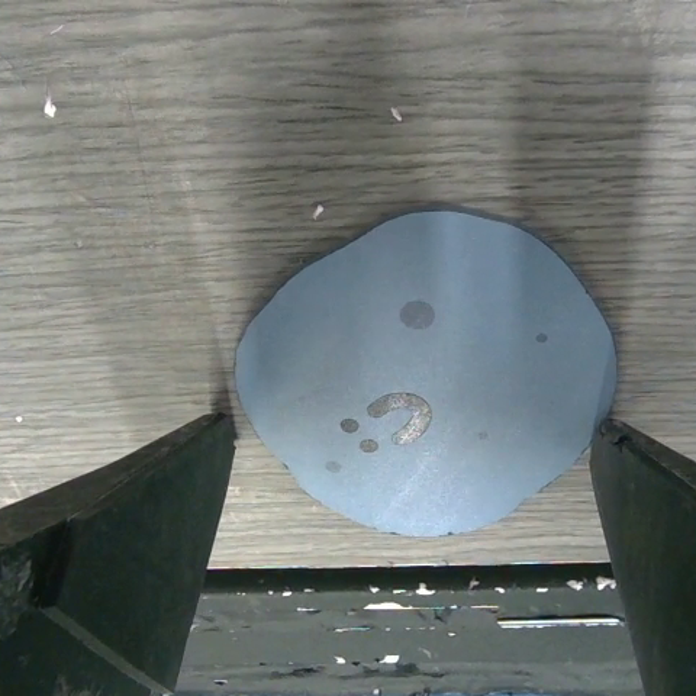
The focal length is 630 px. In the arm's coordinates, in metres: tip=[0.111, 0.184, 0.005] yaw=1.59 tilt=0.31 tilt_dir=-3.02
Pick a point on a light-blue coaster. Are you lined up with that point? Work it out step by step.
Light-blue coaster: at (428, 370)
Spot straight below the gripper: (407, 431)
Error right in the picture ≈ 0.005 m
Error up in the picture ≈ 0.019 m
Picture right, in the arm's axes = (cos(yaw), sin(yaw)) = (cos(1.59), sin(1.59)) = (-0.019, 1.000)
Picture up, in the arm's axes = (-sin(yaw), cos(yaw)) = (-1.000, -0.019)
Move = error right × picture right + error up × picture up = 0.005 × (-0.019, 1.000) + 0.019 × (-1.000, -0.019) = (-0.019, 0.005) m
New position = tip + move = (0.111, 0.184) + (-0.019, 0.005) = (0.092, 0.189) m
Length of the move = √((-0.019)² + 0.005²) = 0.01965 m
Lined up (within 0.02 m)? 0.01965 < 0.02, so yes
